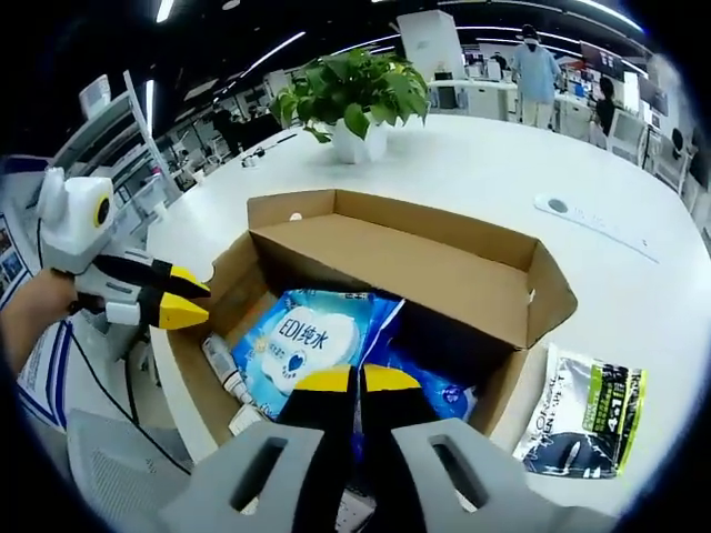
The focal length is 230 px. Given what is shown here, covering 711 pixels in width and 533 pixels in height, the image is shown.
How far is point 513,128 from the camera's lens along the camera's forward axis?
1.868ft

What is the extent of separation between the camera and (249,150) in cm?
129.3

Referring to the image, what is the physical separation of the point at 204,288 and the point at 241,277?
0.230ft

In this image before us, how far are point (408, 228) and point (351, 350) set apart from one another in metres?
0.20

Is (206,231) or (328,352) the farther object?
(206,231)

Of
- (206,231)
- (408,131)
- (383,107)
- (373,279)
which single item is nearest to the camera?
(373,279)

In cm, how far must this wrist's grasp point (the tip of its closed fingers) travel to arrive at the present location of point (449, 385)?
6.4

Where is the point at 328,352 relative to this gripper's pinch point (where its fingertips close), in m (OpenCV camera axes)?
(-0.030, 0.003, 0.015)

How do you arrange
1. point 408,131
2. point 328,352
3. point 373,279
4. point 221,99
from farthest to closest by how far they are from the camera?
point 221,99, point 408,131, point 373,279, point 328,352

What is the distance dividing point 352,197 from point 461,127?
57.6 centimetres

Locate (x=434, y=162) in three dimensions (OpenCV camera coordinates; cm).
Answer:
(17.2, -22.1, 46.6)

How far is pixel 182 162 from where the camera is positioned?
156.93 inches

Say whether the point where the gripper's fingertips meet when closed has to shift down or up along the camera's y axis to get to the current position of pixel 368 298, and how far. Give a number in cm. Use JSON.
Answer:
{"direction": "up", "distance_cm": 3.1}

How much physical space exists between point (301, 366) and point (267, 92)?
22.796ft

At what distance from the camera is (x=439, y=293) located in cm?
15.0

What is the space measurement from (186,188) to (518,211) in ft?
18.27

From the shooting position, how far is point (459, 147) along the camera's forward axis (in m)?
0.51

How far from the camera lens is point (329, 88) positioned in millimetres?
370

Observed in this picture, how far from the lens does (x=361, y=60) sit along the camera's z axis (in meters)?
0.34

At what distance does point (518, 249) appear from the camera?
0.21 meters

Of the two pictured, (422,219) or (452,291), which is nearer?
(452,291)

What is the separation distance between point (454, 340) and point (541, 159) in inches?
21.78

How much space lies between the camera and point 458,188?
1.225 feet

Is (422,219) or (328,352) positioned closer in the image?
(328,352)

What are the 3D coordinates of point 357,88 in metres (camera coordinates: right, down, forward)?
(0.000, -0.358, 0.385)

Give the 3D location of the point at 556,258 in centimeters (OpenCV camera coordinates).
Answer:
(25.5, -0.5, 22.0)

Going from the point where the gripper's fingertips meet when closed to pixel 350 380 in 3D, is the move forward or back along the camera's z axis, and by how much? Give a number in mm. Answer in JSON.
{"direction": "back", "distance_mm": 36}
